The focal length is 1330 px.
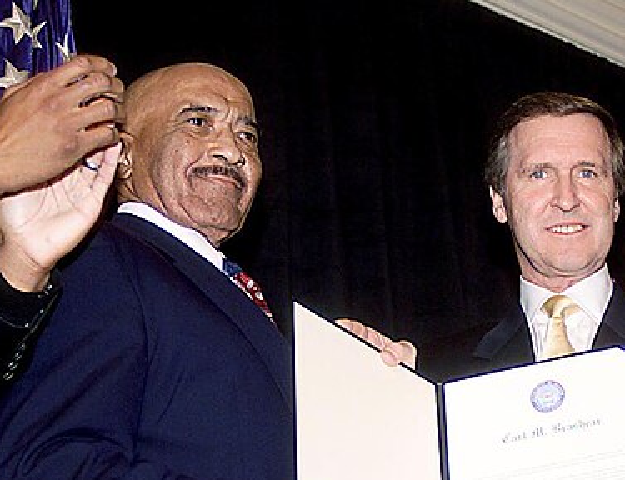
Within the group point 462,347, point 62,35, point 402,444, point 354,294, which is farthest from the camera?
point 354,294

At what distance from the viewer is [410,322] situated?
13.9 ft

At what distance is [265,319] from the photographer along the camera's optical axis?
2283 mm

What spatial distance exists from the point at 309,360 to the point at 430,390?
287mm

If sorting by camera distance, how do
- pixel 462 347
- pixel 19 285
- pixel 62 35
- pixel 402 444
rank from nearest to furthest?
1. pixel 19 285
2. pixel 402 444
3. pixel 462 347
4. pixel 62 35

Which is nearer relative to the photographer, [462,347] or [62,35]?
[462,347]

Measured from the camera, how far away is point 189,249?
2.37 m

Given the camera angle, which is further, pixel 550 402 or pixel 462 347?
pixel 462 347

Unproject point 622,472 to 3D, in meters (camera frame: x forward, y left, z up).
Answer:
(2.12, -0.49, -0.37)

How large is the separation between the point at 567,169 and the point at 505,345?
0.38 meters

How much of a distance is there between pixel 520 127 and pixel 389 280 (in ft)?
4.71

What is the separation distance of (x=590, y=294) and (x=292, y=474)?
0.78 m

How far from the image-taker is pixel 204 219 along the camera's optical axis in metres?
2.55

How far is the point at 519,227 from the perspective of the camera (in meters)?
2.70

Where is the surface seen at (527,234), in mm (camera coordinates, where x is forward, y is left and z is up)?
(2667, -426, 11)

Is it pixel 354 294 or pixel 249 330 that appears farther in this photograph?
pixel 354 294

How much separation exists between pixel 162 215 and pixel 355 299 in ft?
5.32

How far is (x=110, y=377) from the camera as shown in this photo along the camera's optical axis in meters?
2.02

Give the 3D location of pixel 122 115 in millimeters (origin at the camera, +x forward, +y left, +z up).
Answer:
(1878, 269, 176)

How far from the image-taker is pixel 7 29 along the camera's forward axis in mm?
3183

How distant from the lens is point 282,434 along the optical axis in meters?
2.15

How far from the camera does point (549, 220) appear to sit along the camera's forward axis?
2.64m

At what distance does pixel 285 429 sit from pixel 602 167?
940 mm
